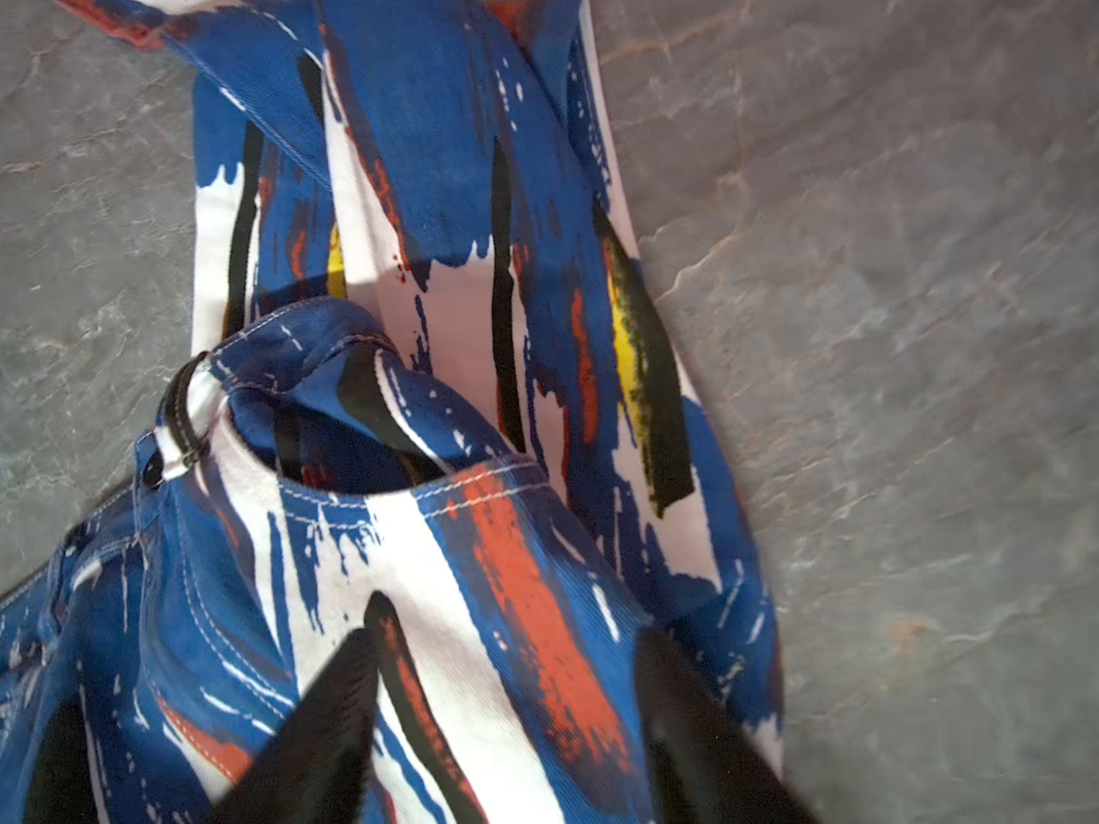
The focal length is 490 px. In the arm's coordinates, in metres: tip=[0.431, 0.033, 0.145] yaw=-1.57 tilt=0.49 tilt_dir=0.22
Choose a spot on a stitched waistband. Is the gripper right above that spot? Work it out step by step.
Stitched waistband: at (478, 489)
Where the gripper would land: (523, 571)
Offset right in the picture ≈ -0.014 m
Offset up in the picture ≈ 0.023 m
Picture right, in the arm's axes = (cos(yaw), sin(yaw)) = (cos(-1.57), sin(-1.57)) = (0.001, -1.000)
Picture up, in the arm's axes = (-sin(yaw), cos(yaw)) = (1.000, 0.001)
Move = offset right · picture right + offset up · picture up = -0.014 · (0.001, -1.000) + 0.023 · (1.000, 0.001) = (0.023, 0.014) m
Target = tip + move = (0.431, 0.033) + (0.023, 0.014) = (0.454, 0.047) m
Length of the move = √(0.023² + 0.014²) = 0.027 m
Lined up (within 0.02 m)? 0.027 ≥ 0.02, so no
